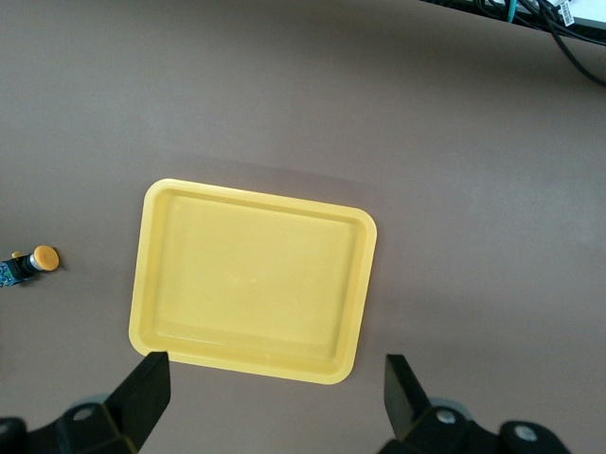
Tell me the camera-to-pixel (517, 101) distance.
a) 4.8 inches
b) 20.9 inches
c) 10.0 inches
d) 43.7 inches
b) 20.9 inches
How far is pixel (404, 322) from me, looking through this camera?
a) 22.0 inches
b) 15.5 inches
a) 22.0 inches
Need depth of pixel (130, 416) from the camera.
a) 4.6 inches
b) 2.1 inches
a) 4.6 inches
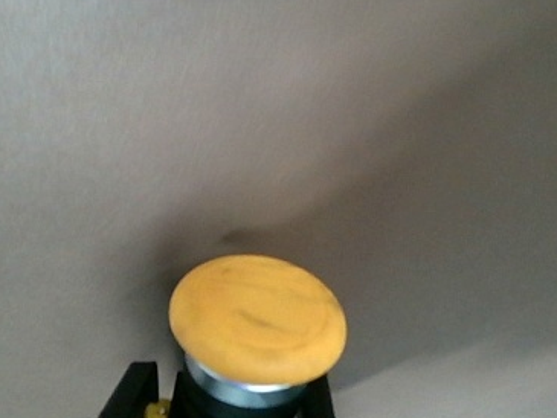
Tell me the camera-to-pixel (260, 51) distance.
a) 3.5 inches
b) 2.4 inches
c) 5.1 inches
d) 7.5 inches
c) 5.1 inches
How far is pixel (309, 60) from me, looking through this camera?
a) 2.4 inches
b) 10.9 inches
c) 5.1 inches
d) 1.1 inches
c) 5.1 inches
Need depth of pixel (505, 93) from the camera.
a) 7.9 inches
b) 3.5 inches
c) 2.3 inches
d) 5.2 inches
d) 5.2 inches
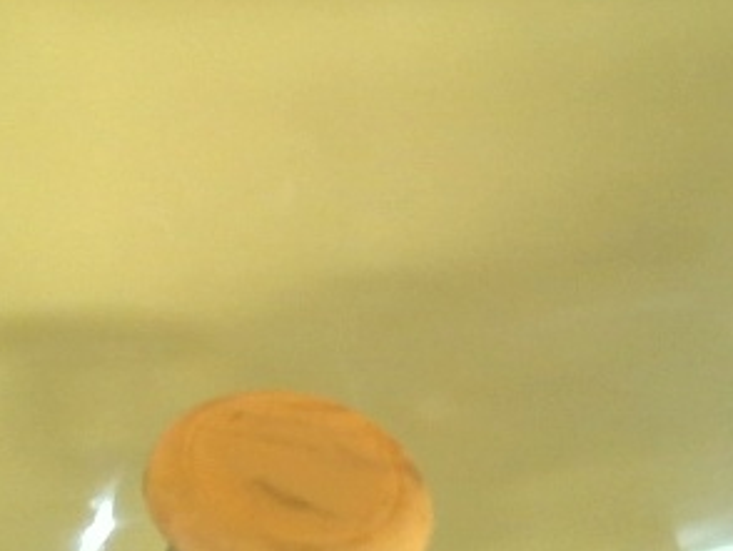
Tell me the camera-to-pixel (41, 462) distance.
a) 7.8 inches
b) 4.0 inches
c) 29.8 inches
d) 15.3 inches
a) 7.8 inches
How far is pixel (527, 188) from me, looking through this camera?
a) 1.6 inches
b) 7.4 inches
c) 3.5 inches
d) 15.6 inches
b) 7.4 inches
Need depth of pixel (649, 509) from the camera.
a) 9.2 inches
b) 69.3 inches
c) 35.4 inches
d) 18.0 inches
a) 9.2 inches
